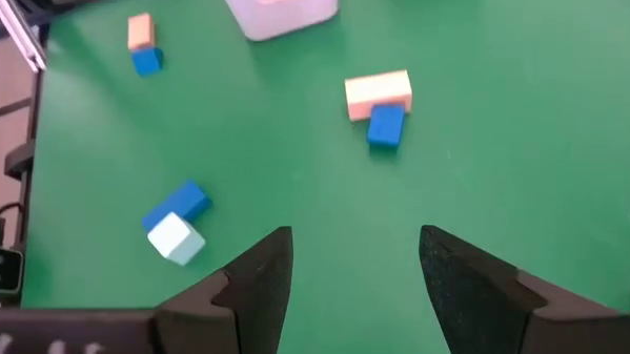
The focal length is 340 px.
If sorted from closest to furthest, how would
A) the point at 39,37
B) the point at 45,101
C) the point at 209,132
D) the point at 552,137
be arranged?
the point at 552,137 → the point at 209,132 → the point at 45,101 → the point at 39,37

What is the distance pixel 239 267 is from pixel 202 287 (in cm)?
1.0

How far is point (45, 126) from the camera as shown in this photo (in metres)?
0.424

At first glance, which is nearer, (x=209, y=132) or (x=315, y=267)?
(x=315, y=267)

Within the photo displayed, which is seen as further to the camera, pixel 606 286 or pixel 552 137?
pixel 552 137

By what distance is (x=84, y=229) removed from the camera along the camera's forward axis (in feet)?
1.116

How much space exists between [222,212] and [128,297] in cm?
10.8

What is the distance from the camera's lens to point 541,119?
11.76 inches

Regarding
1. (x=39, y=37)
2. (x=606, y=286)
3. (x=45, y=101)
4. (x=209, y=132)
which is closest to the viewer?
(x=606, y=286)

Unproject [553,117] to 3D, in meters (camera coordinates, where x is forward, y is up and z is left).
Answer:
(0.297, 0.054, -0.214)

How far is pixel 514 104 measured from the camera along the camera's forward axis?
310 millimetres

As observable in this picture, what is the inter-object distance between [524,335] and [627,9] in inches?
17.23

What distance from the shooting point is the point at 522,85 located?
1.043ft

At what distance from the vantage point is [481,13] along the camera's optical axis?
369mm

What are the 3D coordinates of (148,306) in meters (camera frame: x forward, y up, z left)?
(0.291, -0.111, 0.143)

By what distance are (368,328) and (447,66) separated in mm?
263

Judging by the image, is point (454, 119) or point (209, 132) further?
point (209, 132)

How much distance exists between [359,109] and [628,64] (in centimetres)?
25.2

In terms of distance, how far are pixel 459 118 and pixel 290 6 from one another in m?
0.218

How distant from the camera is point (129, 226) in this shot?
332mm

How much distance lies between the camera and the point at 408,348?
0.239 meters

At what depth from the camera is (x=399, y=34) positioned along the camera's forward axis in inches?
14.90

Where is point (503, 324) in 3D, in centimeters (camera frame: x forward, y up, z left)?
(6.3, -2.8, -3.6)
